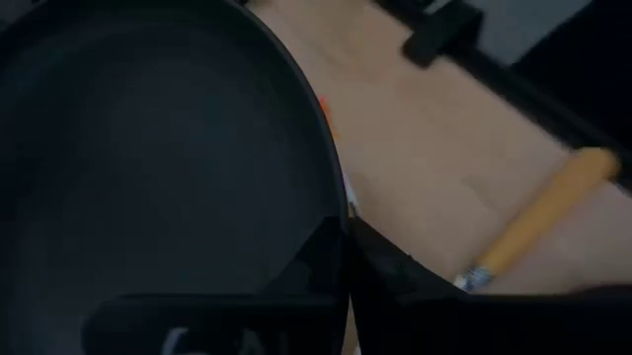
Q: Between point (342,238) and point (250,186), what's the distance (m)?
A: Best guess: 0.051 meters.
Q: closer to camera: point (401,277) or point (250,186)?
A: Point (401,277), it seems.
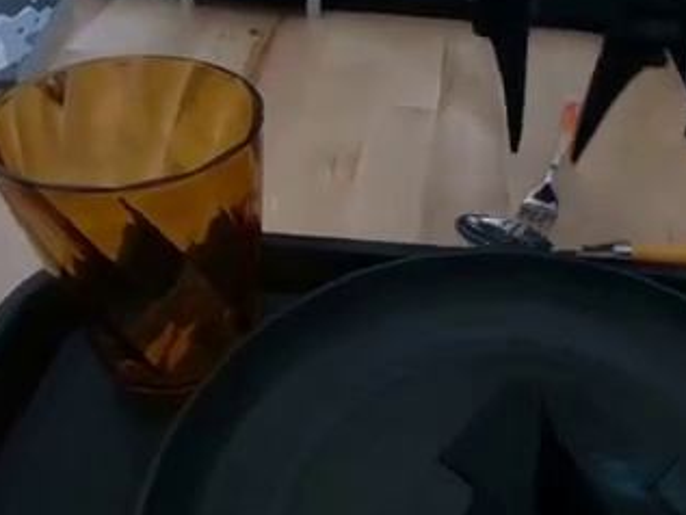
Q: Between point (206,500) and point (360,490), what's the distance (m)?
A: Best guess: 0.054 meters.
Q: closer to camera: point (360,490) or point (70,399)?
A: Point (360,490), it seems.
